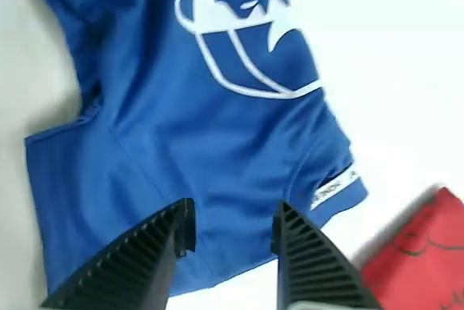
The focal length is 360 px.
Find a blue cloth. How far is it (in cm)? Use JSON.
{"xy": [205, 109], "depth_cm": 22.3}
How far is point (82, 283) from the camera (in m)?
0.088
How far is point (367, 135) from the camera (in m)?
0.252
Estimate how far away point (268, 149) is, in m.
0.229
